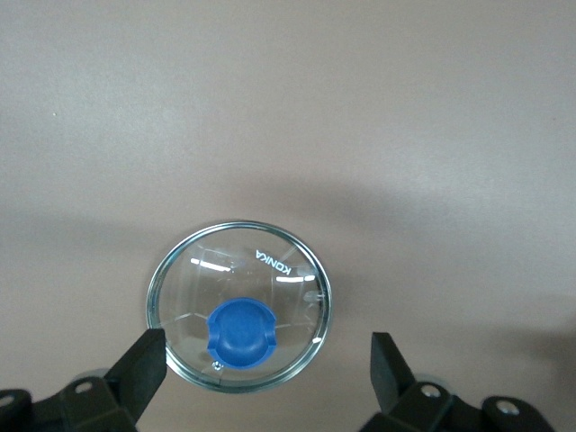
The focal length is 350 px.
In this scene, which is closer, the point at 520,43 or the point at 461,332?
the point at 520,43

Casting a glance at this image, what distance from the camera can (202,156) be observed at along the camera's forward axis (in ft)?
1.011

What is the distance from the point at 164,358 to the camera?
0.497 feet

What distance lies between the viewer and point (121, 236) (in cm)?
31.0

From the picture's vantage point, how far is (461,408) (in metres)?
0.104

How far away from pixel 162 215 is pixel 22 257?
126 millimetres

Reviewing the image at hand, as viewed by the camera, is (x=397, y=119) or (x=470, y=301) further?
(x=470, y=301)

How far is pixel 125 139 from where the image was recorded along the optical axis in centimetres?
29.7

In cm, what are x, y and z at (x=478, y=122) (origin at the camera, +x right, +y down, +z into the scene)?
(18.3, -9.4, 33.7)

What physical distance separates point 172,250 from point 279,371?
0.161m

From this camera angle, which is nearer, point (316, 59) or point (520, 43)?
point (316, 59)

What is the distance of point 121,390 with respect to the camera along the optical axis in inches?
4.49

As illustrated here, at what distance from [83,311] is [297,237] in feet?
0.683

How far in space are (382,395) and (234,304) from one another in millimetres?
170

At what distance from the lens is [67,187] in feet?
0.974

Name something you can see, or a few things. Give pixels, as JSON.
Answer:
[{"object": "glass lid", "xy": [238, 306]}]

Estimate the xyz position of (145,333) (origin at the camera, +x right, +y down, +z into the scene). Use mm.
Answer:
(-60, 47, 143)

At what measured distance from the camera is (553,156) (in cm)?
35.4
